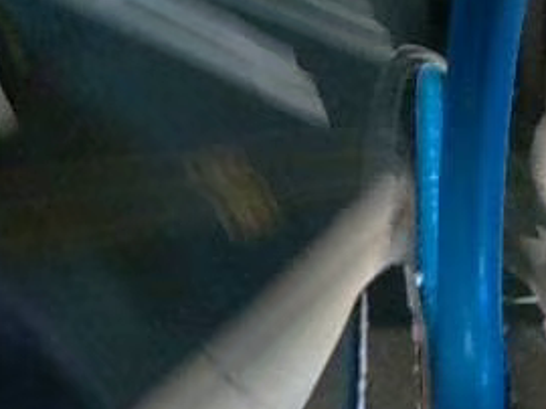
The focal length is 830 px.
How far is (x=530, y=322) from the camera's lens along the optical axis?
83 millimetres

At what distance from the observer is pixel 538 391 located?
0.07 meters

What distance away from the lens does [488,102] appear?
7.6cm

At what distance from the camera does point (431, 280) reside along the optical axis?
0.09m

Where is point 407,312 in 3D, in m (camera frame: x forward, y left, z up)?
(0.085, -0.014, -0.011)

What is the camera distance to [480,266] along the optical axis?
0.08 meters

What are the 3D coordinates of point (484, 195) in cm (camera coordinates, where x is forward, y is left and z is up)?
(7.9, -2.1, 0.1)

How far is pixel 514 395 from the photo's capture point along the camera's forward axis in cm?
7.4

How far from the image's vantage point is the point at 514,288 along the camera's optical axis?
3.57 inches

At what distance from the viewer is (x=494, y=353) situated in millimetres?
76

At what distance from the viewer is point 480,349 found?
76 millimetres
